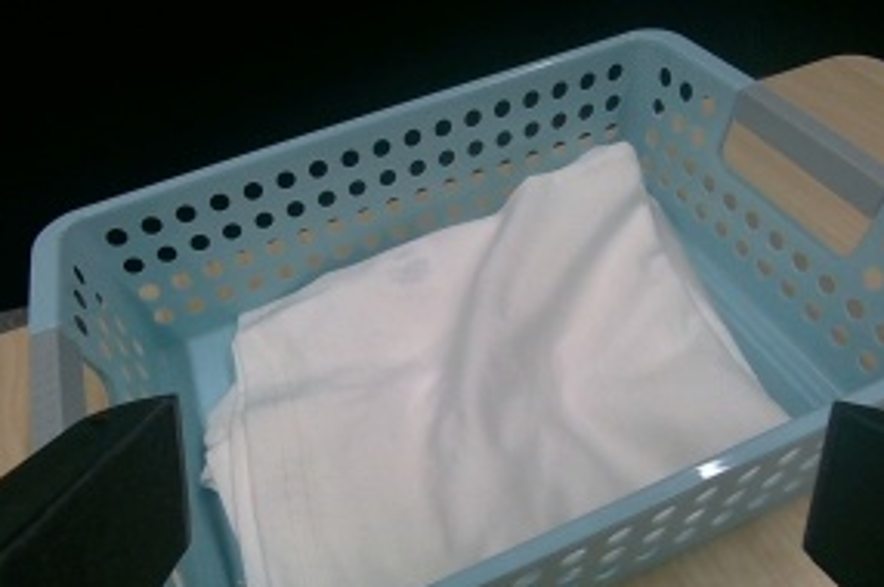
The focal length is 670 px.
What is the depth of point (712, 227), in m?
0.319
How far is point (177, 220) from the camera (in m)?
0.288
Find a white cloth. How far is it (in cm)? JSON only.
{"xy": [496, 375], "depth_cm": 26.3}
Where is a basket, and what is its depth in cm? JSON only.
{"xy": [863, 319], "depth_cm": 25.7}
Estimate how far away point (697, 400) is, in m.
0.264
